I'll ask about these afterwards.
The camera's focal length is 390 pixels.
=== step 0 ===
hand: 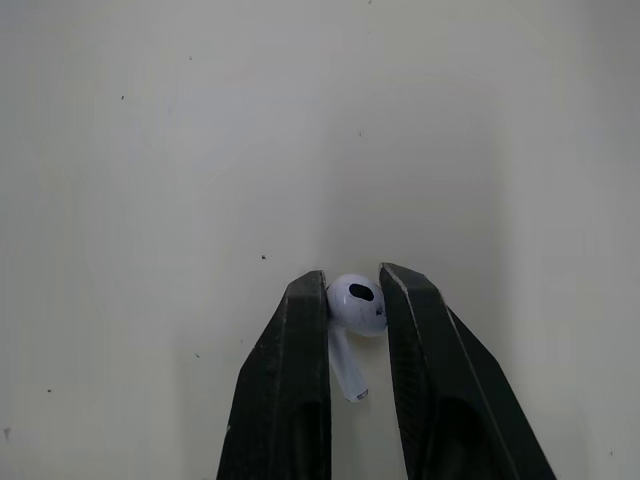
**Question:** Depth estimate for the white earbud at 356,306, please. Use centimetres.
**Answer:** 9.1 cm

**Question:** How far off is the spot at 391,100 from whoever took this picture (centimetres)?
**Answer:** 10.6 cm

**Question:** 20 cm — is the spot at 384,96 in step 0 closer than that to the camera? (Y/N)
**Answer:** Y

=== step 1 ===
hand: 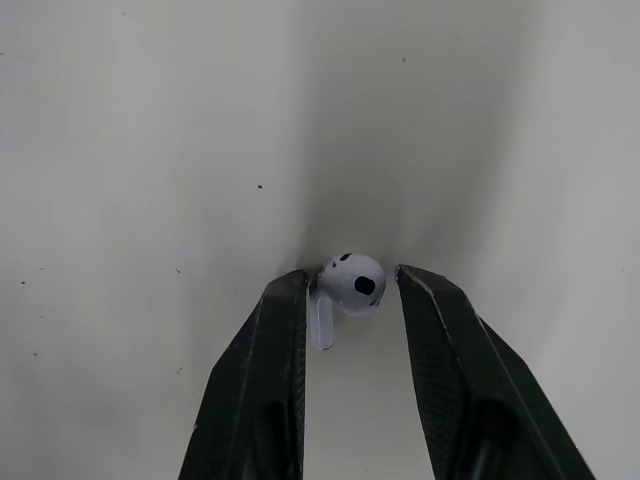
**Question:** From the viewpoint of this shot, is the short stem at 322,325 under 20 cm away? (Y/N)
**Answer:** Y

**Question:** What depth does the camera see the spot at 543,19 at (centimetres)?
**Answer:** 8.0 cm

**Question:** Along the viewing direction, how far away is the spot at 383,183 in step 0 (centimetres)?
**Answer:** 10.6 cm

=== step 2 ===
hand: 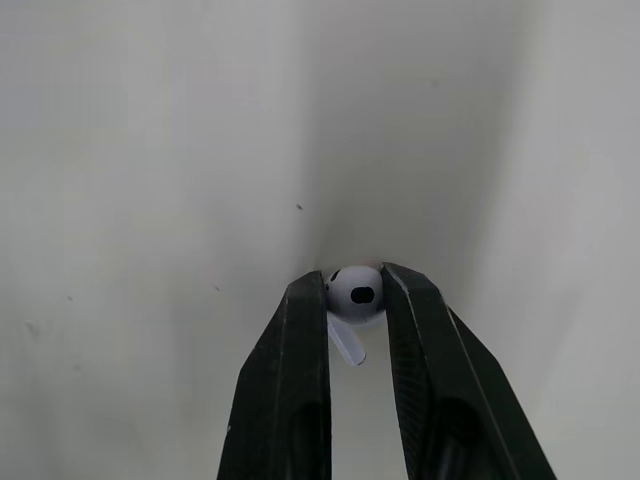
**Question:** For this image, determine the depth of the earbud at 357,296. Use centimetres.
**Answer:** 9.4 cm

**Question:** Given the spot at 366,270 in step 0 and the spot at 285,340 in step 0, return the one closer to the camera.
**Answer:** the spot at 285,340 in step 0

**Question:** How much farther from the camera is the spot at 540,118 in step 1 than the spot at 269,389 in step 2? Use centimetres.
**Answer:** 2.6 cm

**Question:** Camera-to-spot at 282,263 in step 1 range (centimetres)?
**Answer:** 9.7 cm

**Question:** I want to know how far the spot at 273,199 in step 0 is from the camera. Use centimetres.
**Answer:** 10.4 cm

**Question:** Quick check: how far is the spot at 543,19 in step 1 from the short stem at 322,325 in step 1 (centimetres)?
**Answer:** 8.4 cm

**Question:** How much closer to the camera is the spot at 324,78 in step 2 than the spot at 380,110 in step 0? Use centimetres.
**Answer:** 2.3 cm

